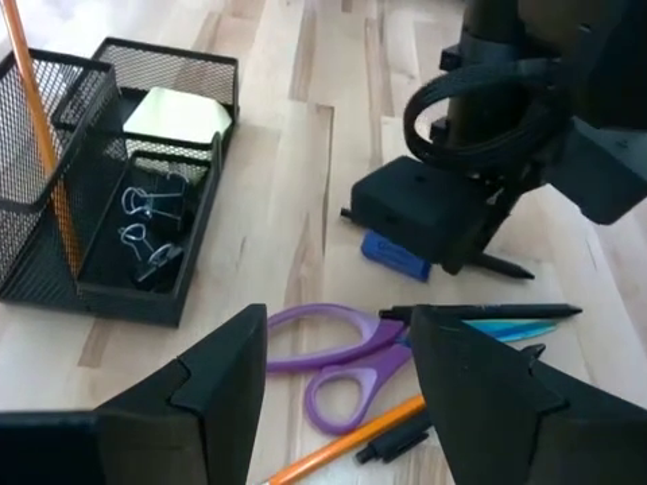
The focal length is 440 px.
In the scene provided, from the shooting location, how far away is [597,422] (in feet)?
0.169

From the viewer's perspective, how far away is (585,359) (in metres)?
0.279

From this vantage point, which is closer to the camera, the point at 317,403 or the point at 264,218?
the point at 317,403

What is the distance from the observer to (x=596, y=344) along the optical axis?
0.287 m

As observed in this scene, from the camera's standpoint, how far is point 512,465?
67 mm

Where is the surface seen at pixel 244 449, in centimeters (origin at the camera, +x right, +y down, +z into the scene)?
(-1.5, 3.9, 8.1)

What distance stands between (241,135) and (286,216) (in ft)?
0.289

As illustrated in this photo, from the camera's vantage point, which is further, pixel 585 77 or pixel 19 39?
pixel 19 39

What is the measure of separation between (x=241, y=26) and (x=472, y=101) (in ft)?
1.069

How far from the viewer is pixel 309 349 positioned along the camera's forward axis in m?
0.250

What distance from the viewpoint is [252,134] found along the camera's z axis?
1.150ft

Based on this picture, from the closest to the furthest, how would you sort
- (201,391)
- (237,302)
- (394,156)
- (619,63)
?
(201,391), (619,63), (237,302), (394,156)

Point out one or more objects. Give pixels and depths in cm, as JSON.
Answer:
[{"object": "orange pencil", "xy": [37, 121], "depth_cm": 22.1}]

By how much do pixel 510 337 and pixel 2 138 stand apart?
310 mm

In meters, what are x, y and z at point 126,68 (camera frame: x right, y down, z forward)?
(-0.157, -0.139, 0.339)

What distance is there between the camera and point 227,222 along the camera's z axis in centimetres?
29.3

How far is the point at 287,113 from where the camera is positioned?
0.374 meters

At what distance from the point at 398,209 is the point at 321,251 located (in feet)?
0.333
